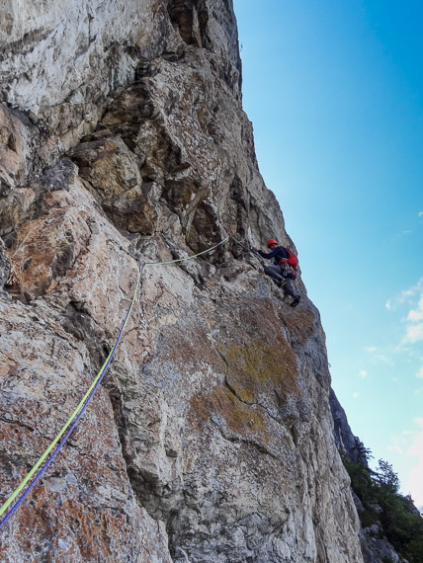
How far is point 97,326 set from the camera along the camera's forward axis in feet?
18.3

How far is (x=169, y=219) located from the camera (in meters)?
9.63

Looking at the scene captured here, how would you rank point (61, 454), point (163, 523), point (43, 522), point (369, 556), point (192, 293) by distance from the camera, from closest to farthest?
point (43, 522)
point (61, 454)
point (163, 523)
point (192, 293)
point (369, 556)

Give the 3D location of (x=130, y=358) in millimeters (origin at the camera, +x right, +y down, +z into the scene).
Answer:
(-1163, 1108, 5922)

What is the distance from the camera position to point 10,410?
3.69 metres

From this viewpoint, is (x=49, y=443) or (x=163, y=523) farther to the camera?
(x=163, y=523)

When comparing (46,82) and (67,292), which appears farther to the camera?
(46,82)

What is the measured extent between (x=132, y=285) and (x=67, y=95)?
149 inches

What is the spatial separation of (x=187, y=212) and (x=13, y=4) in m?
5.65

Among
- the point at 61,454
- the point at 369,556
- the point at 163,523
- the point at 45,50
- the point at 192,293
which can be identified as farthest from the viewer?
the point at 369,556

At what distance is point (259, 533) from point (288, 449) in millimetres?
1736

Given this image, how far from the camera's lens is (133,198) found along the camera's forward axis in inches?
338

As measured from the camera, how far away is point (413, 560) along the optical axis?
20169mm

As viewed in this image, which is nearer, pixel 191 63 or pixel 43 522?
pixel 43 522

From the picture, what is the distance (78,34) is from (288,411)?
803 centimetres

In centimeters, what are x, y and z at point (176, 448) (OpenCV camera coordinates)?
(-49, 234, 571)

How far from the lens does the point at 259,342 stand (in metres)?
9.23

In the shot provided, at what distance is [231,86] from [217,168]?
5.16 metres

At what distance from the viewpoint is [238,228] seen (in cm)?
1242

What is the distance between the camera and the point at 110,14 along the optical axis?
8.46 metres

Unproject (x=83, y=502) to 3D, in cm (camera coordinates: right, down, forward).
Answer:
(-115, 199, 370)

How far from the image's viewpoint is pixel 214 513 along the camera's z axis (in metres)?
5.87

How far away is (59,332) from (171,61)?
29.6 ft
